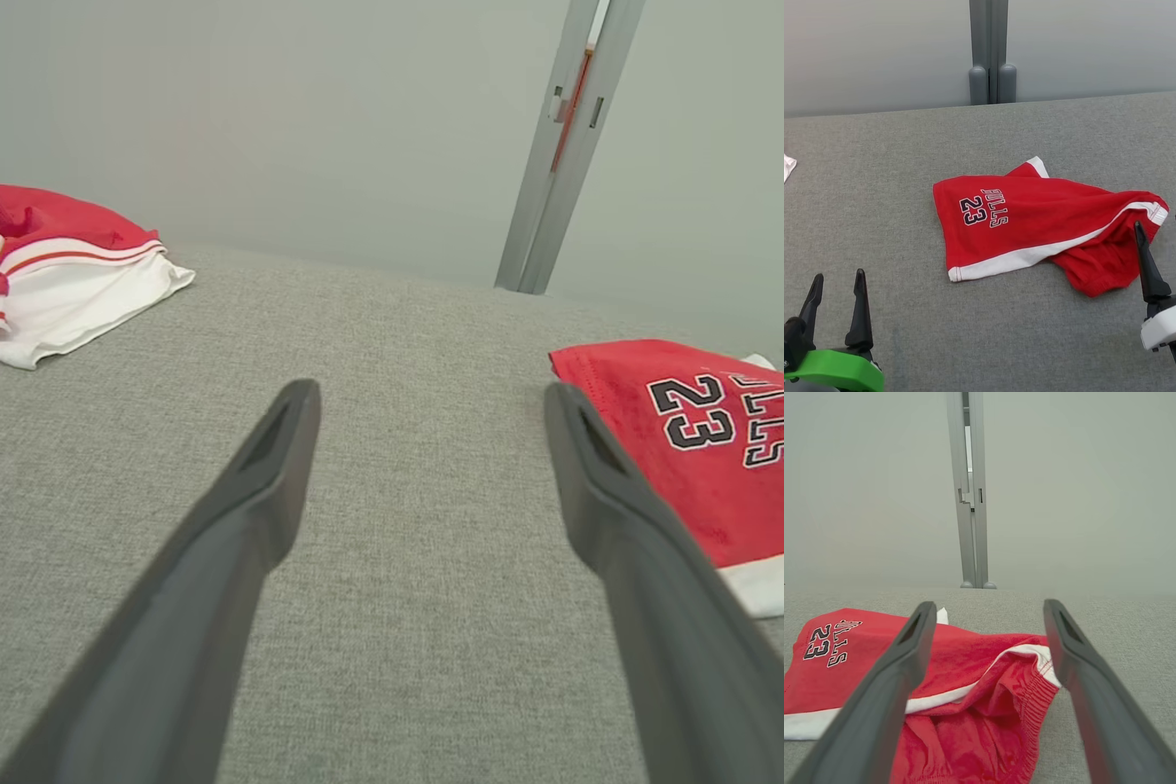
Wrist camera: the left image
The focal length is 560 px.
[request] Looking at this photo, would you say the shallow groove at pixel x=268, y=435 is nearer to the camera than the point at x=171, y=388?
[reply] yep
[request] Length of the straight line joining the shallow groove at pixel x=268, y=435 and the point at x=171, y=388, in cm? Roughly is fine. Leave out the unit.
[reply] 21
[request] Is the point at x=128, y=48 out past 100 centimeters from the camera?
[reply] nope
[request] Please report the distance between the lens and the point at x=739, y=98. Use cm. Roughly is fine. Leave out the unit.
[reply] 62
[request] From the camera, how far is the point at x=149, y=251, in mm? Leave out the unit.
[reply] 387
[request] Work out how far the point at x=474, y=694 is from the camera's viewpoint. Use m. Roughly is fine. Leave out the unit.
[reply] 0.19
